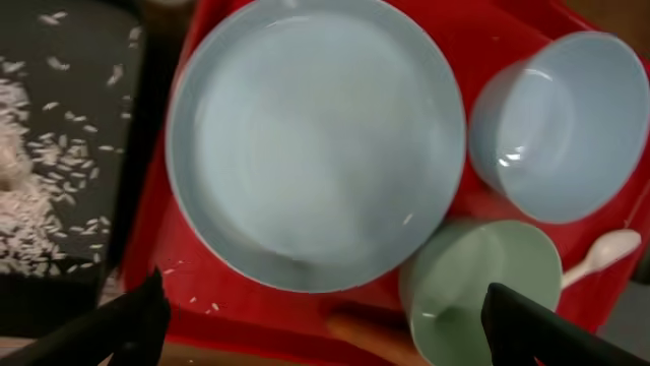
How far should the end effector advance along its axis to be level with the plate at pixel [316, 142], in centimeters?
About 13.7 cm

